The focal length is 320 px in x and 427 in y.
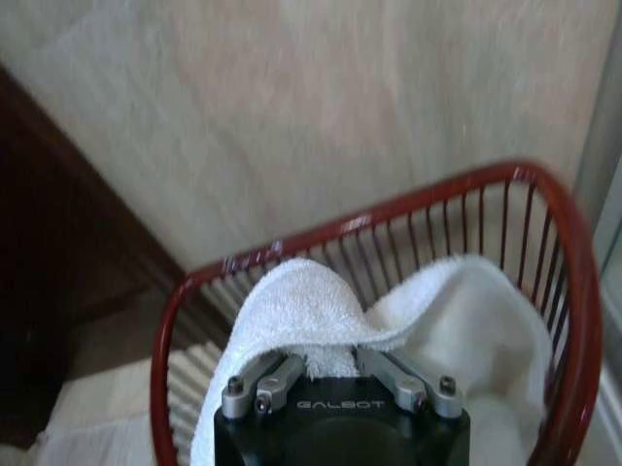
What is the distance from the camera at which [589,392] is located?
17.9 cm
